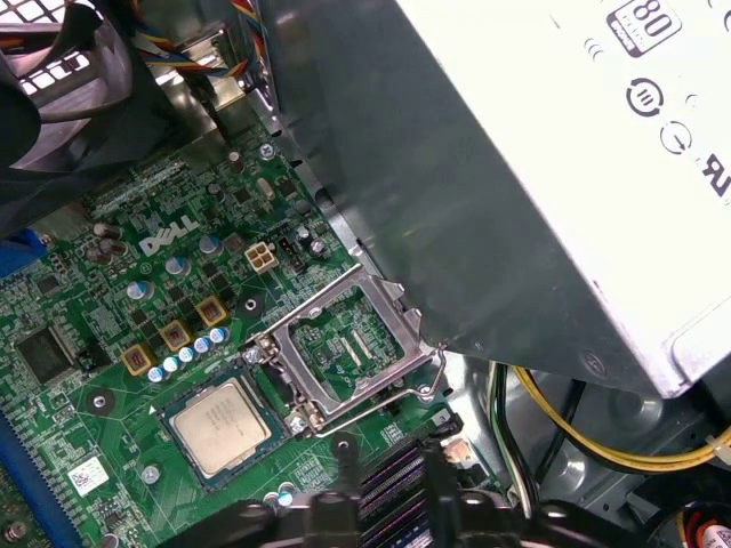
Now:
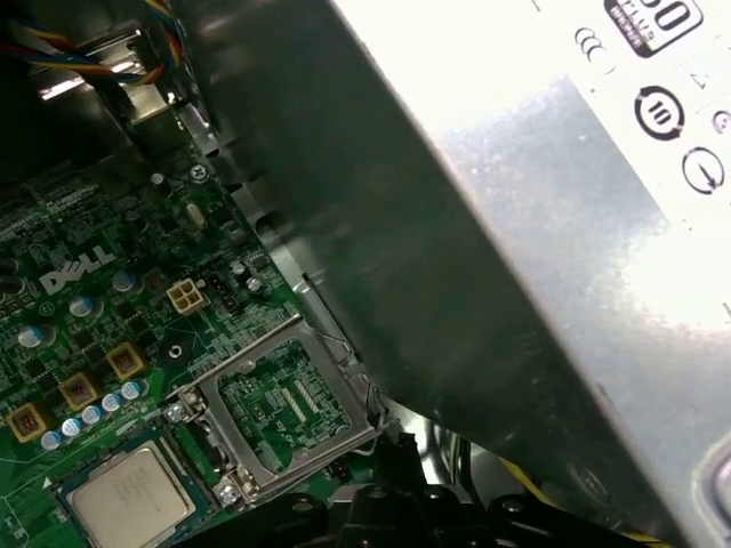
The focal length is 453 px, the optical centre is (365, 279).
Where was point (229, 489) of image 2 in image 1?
[297, 420]
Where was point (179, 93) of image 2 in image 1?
[248, 80]
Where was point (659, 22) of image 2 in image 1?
[648, 30]
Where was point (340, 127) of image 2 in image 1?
[413, 111]
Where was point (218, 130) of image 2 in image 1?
[283, 113]
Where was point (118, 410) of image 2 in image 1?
[206, 352]
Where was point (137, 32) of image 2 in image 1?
[220, 31]
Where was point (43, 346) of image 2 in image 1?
[145, 299]
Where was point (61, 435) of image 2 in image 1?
[162, 370]
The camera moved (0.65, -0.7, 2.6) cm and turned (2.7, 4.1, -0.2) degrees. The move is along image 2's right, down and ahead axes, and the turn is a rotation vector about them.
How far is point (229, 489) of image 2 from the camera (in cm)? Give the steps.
Match in image 1: (297, 420)
Lens distortion: small
Corrected for the turn = (297, 420) rotated by (-2.7, -4.1, 0.2) degrees = (261, 446)
Disparity in y = 446 - 489 = -43 px
Pixels from centre = 446 - 279 = 167 px
Depth = (focal length × move down - pixels from centre × move ahead) / disparity = (453 × (-0.7) - 167 × 2.6) / (-43) = (-317.1 - 434.2) / (-43) = -751.3 / (-43) = 17.5 cm
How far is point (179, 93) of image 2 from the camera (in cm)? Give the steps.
Match in image 1: (248, 80)
Lens distortion: small
Corrected for the turn = (248, 80) rotated by (-2.7, -4.1, 0.2) degrees = (216, 101)
Disparity in x = 216 - 179 = 37 px
Pixels from centre = 216 - 365 = -149 px
Depth = (focal length × move right - pixels from centre × move ahead) / disparity = (453 × 0.65 - (-149) × 2.6) / 37 = (294.45 - (-387.4)) / 37 = 681.85 / 37 = 18.4 cm
